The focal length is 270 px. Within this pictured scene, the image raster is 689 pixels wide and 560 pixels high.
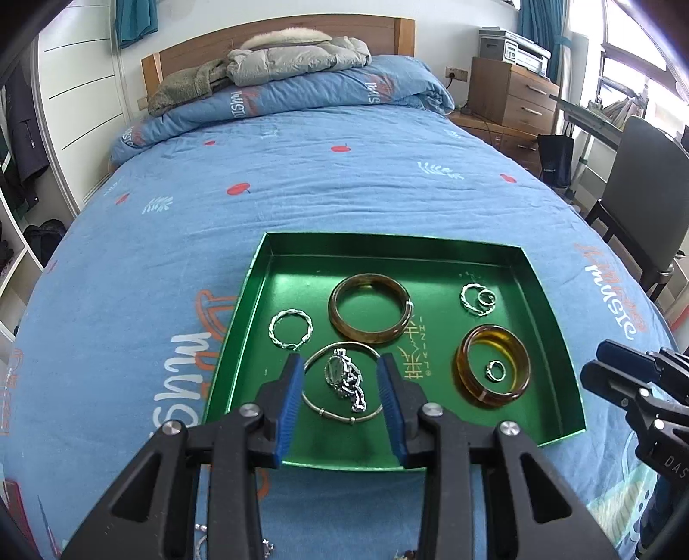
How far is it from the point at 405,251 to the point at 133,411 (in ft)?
1.070

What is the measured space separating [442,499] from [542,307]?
0.833 ft

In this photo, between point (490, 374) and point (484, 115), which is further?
point (484, 115)

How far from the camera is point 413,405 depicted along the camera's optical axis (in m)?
0.082

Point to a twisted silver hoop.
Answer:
(291, 329)

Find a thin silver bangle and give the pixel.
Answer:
(313, 406)

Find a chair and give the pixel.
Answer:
(637, 194)

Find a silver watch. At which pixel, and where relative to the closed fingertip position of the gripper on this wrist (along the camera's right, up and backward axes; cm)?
[345, 379], offset (0.3, -3.1, -5.7)

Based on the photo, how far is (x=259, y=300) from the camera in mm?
253

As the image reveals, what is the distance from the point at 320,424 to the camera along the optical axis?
0.178 metres

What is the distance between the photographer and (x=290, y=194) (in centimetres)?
39.4

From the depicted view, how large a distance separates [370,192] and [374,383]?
11.97 inches

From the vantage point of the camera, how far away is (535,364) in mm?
199

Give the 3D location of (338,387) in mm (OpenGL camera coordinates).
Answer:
(-2, -73, -189)

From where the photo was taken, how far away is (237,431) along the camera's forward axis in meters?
0.067

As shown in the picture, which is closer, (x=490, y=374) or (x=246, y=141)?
(x=490, y=374)

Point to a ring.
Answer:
(476, 299)

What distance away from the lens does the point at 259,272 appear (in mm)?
258

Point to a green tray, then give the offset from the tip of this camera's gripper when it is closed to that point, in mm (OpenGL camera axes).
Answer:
(388,239), offset (50, 88, -140)

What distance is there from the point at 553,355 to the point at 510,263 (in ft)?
0.420

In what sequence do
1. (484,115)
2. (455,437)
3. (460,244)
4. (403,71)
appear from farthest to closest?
(484,115), (403,71), (460,244), (455,437)

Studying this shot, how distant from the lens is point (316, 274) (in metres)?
0.276

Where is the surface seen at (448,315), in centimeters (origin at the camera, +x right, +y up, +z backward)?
(10.3, -2.4, -24.0)
